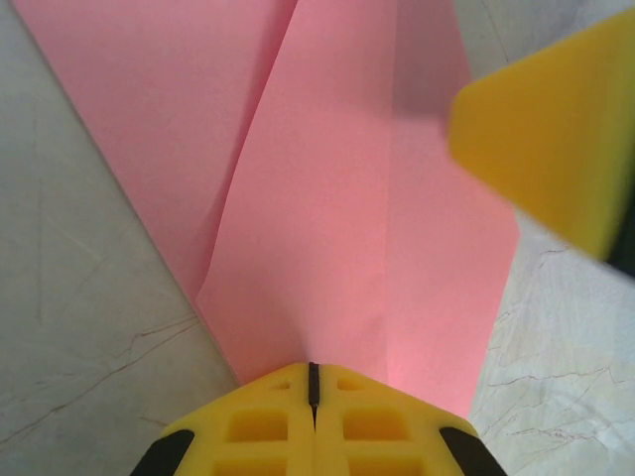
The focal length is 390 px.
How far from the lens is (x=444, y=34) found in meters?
0.10

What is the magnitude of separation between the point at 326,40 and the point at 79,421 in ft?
0.29

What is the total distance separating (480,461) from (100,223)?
2.77 inches

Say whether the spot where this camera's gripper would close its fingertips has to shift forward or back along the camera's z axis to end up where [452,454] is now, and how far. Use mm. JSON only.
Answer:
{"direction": "back", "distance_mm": 37}

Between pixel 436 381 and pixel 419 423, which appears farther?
pixel 436 381

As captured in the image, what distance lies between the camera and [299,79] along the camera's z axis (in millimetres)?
82

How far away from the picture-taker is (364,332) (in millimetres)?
104

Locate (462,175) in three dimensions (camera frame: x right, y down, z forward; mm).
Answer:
(44, -19, 114)

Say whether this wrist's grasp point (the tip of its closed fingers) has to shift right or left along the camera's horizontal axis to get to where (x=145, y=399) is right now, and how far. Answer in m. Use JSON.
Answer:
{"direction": "left", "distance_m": 0.033}

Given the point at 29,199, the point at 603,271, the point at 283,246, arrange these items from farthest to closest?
the point at 603,271, the point at 283,246, the point at 29,199

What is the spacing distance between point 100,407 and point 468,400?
0.12 meters

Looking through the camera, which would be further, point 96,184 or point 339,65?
point 339,65

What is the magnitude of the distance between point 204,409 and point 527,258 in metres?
0.12

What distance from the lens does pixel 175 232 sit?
0.242 feet

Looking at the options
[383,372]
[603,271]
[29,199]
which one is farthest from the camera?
[603,271]

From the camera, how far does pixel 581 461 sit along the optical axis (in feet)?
0.65

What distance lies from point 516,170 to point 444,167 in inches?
1.72

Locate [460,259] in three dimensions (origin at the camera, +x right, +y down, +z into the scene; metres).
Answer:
(0.046, 0.006, 0.120)

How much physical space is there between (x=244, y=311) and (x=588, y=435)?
21.2 cm

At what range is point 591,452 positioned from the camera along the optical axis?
203 millimetres

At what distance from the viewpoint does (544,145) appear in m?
0.06

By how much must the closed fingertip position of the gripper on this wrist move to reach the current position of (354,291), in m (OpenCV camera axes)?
(0.010, -0.022, 0.006)

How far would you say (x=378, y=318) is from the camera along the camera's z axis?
0.10m

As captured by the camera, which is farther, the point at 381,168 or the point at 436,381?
the point at 436,381

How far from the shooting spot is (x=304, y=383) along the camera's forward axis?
7.9 cm

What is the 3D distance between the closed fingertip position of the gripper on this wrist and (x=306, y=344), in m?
0.01

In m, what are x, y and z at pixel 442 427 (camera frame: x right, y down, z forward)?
(0.021, 0.030, 0.062)
